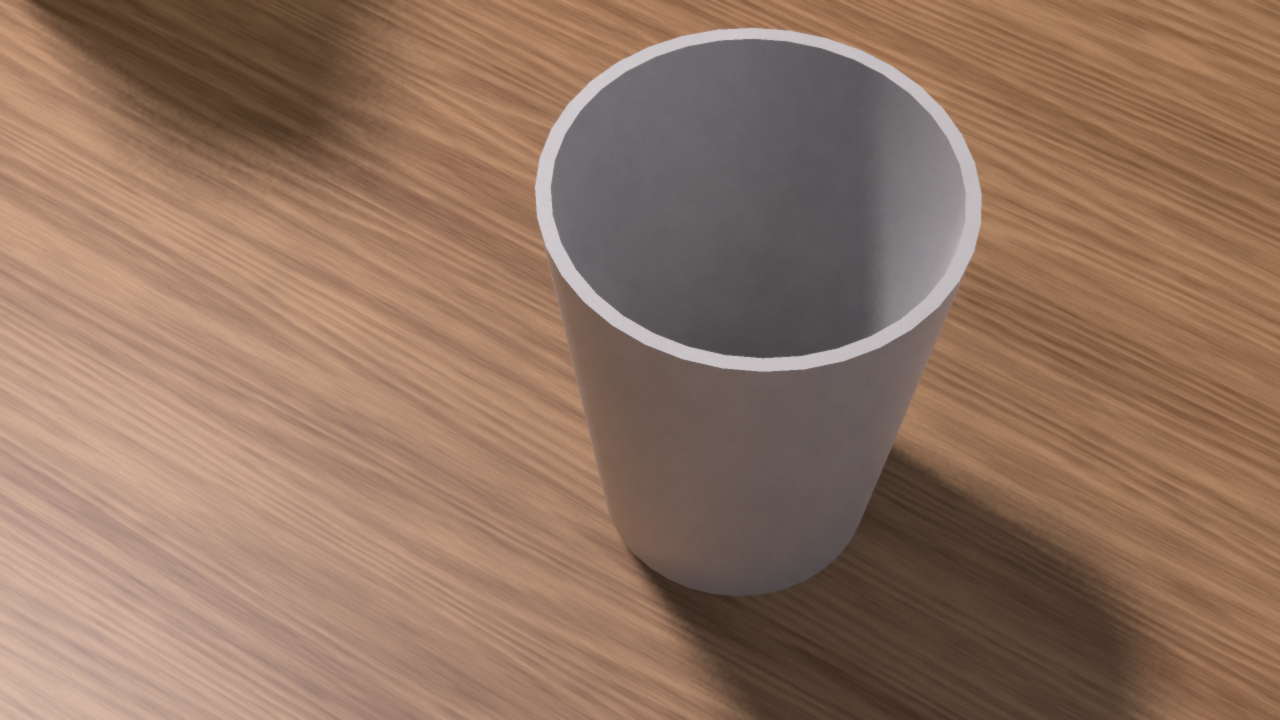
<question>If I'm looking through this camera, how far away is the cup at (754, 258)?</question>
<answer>about 51.0 cm</answer>
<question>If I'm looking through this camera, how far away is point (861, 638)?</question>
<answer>about 50.2 cm</answer>
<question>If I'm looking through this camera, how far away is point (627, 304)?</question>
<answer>about 50.4 cm</answer>
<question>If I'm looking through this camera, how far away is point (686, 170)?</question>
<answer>about 48.8 cm</answer>
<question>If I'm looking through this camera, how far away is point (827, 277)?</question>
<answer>about 50.6 cm</answer>
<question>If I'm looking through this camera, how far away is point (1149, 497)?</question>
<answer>about 52.5 cm</answer>
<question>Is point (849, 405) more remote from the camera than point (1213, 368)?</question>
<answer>no</answer>
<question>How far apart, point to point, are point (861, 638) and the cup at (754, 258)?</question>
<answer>about 8.7 cm</answer>
